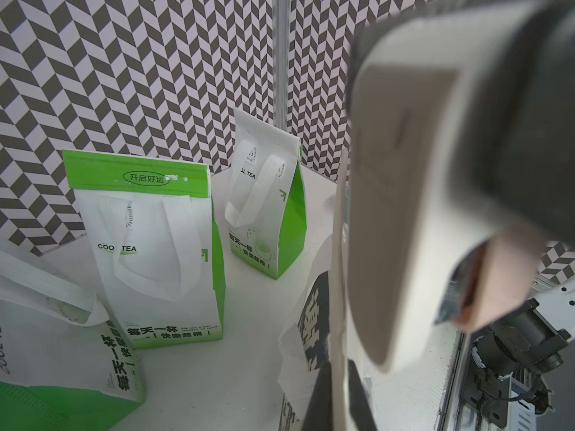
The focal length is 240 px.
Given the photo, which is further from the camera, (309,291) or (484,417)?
(484,417)

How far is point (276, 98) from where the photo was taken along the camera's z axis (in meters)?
0.768

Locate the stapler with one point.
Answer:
(407, 209)

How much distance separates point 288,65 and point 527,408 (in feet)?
2.887

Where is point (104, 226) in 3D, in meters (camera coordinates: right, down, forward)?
(-0.182, 0.012, 0.278)

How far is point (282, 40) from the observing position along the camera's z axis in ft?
2.236

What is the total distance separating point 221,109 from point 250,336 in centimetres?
51.6

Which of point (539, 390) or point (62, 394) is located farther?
point (539, 390)

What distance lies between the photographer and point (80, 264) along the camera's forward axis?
0.494 meters

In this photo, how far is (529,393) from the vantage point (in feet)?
1.003

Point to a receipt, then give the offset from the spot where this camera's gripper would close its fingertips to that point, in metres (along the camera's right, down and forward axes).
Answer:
(317, 316), offset (0.006, 0.008, 0.069)

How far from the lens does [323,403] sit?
6.4 centimetres

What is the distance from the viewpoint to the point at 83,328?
320 millimetres

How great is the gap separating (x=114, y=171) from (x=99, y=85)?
306 millimetres

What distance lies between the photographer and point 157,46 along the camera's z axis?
1.681ft

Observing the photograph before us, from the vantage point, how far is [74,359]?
0.909 feet

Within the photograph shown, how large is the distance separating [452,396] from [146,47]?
2.518 ft

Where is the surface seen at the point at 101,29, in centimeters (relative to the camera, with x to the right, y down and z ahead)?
(-28.3, -27.0, 45.3)

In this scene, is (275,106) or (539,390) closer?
(539,390)
